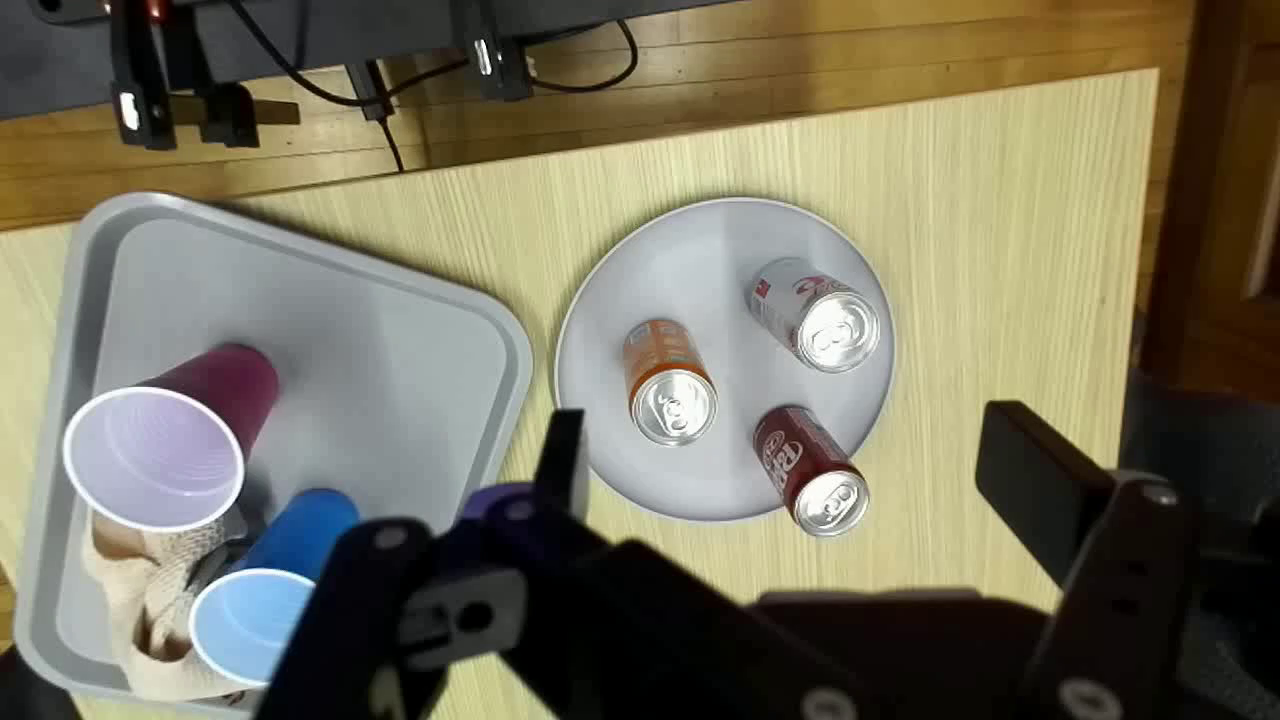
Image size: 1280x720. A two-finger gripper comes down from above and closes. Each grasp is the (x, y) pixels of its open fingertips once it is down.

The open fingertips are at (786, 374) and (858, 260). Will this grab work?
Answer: Yes

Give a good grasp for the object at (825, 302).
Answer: [[780, 363], [860, 275]]

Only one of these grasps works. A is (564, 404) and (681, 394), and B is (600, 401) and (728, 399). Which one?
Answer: B

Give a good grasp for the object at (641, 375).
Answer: [[613, 409], [720, 368]]

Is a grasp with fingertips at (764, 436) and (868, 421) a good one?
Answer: No

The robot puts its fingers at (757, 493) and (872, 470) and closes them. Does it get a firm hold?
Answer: Yes

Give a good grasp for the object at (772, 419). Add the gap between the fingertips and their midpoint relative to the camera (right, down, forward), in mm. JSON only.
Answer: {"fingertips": [[771, 509], [860, 451]], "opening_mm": 76, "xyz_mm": [121, 93, 526]}

